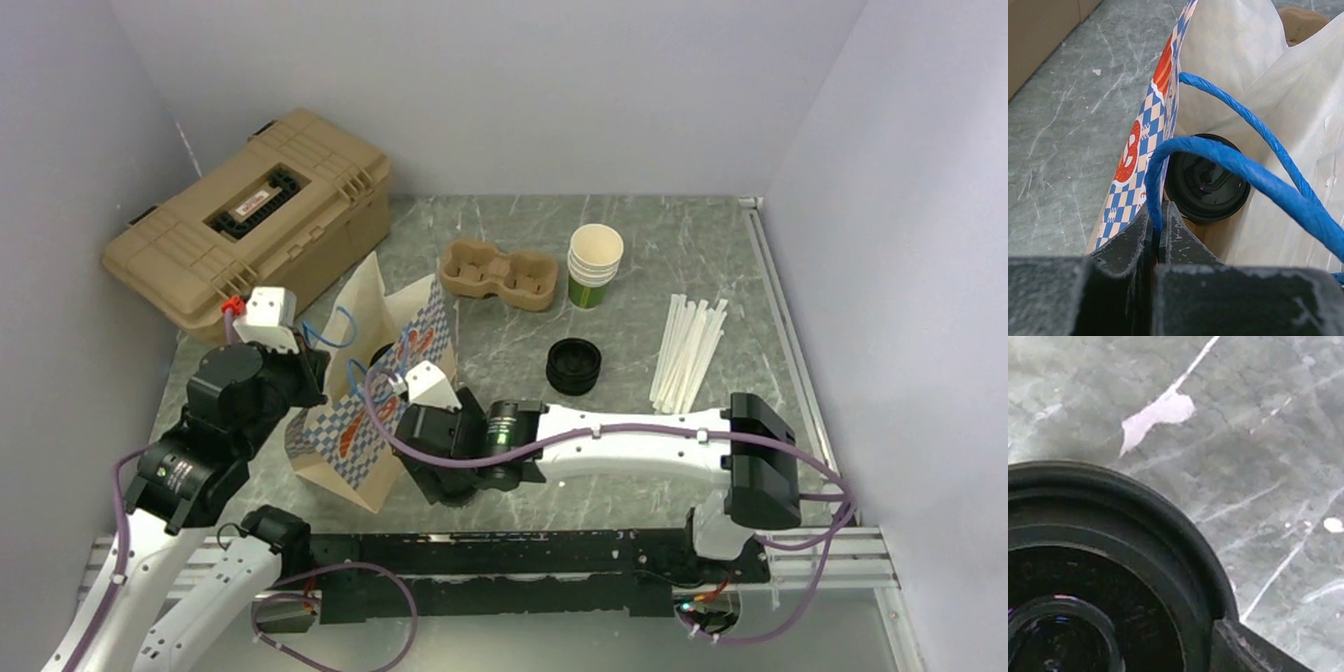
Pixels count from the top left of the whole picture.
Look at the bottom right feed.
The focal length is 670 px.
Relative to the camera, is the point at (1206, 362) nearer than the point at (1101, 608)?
no
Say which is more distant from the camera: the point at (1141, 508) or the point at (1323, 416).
The point at (1323, 416) is further away.
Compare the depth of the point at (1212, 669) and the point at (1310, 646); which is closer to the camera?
The point at (1212, 669) is closer to the camera.
